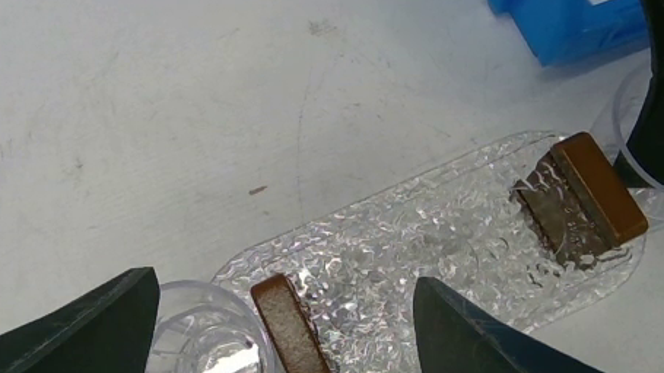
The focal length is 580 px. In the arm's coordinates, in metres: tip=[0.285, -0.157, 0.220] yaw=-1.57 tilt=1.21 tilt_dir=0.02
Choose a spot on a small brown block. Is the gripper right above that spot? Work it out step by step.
Small brown block: at (283, 315)
Going straight down, the gripper lands at: (303, 343)
Gap right in the picture ≈ -0.010 m
Gap up in the picture ≈ 0.013 m
Picture right, in the arm's axes = (cos(yaw), sin(yaw)) = (cos(-1.57), sin(-1.57)) = (0.001, -1.000)
Picture up, in the arm's axes = (-sin(yaw), cos(yaw)) = (1.000, 0.001)
Move = gap right × picture right + gap up × picture up = -0.010 × (0.001, -1.000) + 0.013 × (1.000, 0.001) = (0.013, 0.010) m
Target = tip + move = (0.285, -0.157) + (0.013, 0.010) = (0.298, -0.147) m
Length of the move = √(0.013² + 0.010²) = 0.016 m
Lined up (within 0.02 m)? 0.016 < 0.02, so yes
